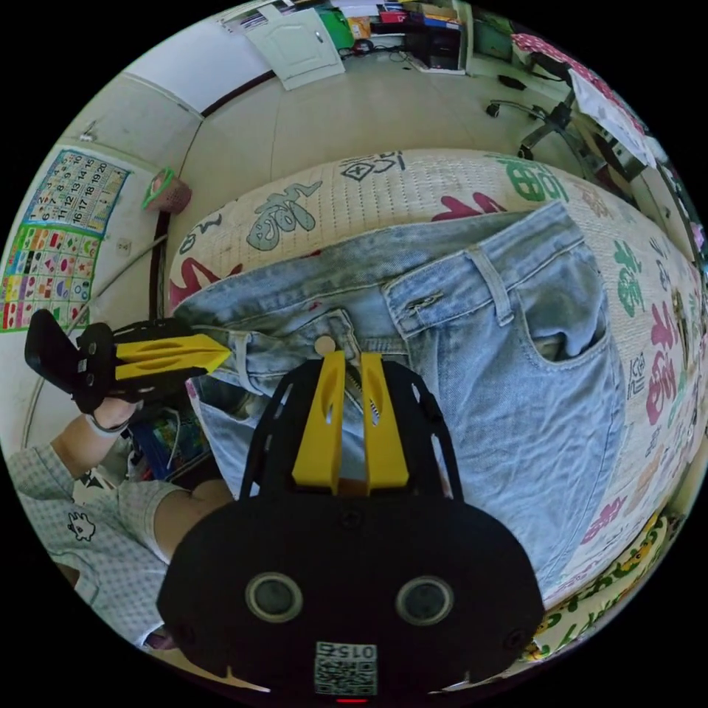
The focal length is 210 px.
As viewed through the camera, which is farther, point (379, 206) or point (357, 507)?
point (379, 206)

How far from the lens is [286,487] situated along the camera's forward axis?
0.057 meters

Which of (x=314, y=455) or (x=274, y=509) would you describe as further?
(x=314, y=455)

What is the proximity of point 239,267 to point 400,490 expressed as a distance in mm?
259

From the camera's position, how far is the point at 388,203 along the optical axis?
172 mm

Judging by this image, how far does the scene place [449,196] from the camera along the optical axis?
6.17 inches

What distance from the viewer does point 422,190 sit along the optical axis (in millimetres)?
163

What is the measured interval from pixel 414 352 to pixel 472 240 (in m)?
0.122

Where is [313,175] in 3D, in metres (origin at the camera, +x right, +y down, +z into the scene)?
(-0.045, -0.217, 0.186)

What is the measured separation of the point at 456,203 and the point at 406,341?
0.153 meters

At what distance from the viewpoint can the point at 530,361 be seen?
144 millimetres

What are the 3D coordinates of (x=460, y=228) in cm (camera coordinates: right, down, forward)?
(10.2, -12.2, 15.5)

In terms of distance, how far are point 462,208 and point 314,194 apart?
0.156 metres

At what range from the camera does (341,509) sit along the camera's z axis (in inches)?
1.83

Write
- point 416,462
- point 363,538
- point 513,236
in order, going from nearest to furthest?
point 363,538, point 416,462, point 513,236

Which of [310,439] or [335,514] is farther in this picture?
[310,439]

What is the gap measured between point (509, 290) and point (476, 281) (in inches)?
1.38

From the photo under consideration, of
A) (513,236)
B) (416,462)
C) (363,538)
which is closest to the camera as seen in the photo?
(363,538)

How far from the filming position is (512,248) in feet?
0.460

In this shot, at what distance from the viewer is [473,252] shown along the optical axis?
145mm

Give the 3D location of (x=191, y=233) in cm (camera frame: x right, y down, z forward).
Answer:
(-24.8, -19.6, 22.8)

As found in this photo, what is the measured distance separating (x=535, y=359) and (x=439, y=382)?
98mm

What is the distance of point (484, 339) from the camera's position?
0.154 m
